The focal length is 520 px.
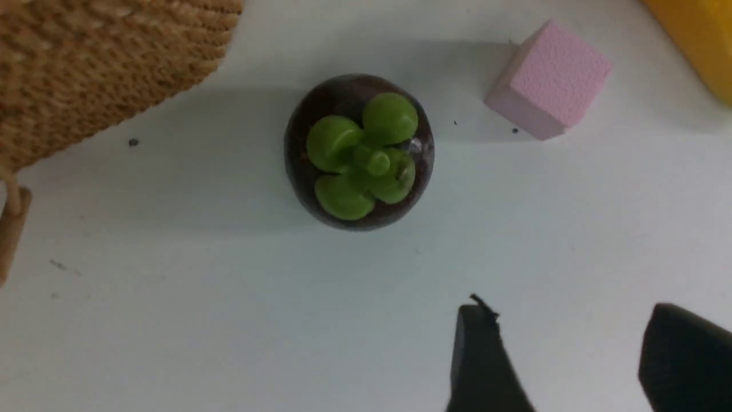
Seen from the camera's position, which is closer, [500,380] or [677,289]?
[500,380]

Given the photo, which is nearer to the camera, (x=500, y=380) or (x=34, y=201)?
(x=500, y=380)

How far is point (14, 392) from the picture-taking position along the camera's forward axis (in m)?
0.22

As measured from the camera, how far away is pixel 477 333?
0.329 feet

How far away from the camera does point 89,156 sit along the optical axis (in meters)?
0.23

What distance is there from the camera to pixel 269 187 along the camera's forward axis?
0.787 feet

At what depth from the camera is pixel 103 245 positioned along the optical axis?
0.23 m

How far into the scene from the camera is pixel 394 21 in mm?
257

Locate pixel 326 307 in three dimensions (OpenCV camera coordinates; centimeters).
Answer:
(-2.0, 4.4, 23.9)

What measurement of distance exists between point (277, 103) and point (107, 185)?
0.08 meters

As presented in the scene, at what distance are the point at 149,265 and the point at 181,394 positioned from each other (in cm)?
5.8

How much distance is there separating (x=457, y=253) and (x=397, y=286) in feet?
0.11

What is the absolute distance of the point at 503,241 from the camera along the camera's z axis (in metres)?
0.25

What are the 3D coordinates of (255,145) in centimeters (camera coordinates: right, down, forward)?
(-5.3, -3.1, 24.1)

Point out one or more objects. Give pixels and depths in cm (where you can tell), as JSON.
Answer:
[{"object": "wicker basket", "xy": [86, 69]}, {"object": "white table", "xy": [229, 320], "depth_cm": 23.2}, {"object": "pink foam cube", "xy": [549, 80], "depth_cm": 22.3}]

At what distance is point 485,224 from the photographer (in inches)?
9.96

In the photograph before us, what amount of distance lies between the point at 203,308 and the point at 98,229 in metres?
0.06
